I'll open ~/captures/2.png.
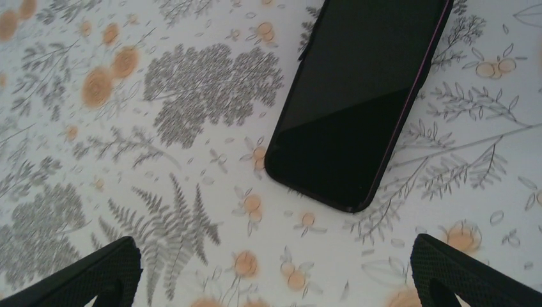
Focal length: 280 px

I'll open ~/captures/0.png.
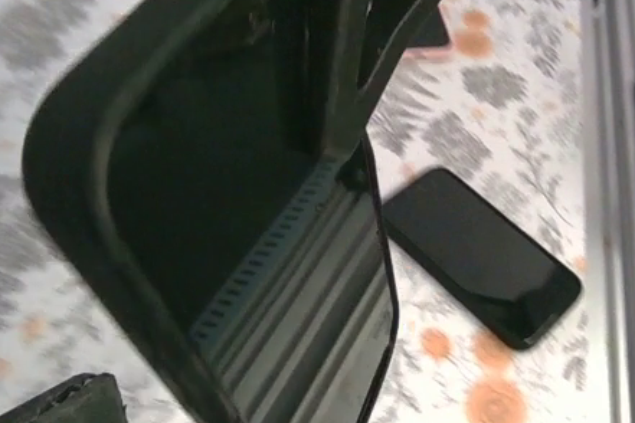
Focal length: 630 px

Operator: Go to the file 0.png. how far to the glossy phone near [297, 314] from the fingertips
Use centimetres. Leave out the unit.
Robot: 4
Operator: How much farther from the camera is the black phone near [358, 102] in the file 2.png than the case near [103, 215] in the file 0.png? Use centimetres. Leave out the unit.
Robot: 10
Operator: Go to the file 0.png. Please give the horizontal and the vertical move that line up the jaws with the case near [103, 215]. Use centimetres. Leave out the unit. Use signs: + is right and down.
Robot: (-4, -4)
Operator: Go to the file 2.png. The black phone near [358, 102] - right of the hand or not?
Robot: yes
